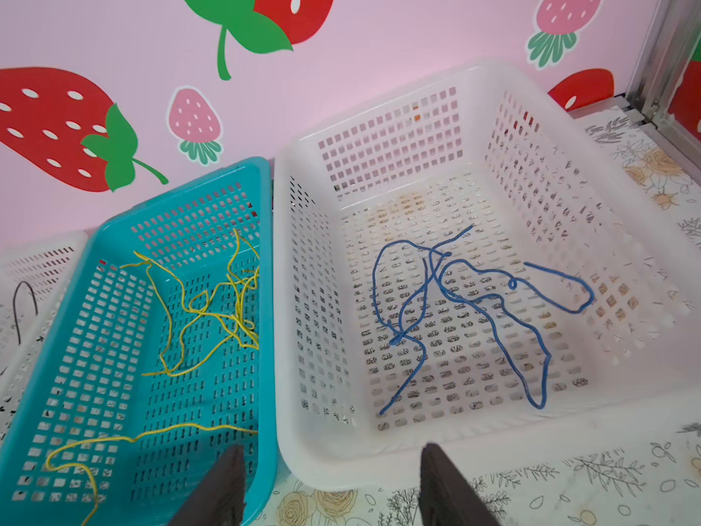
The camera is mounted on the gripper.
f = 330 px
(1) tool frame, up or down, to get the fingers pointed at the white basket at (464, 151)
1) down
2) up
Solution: 2) up
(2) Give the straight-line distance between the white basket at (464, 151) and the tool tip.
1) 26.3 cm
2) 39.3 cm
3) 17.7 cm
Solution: 2) 39.3 cm
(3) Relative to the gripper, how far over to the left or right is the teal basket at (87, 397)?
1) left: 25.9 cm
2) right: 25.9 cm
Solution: 1) left: 25.9 cm
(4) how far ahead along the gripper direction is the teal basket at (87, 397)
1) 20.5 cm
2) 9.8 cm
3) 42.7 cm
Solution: 1) 20.5 cm
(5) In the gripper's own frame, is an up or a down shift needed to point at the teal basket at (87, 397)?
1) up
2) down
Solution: 2) down
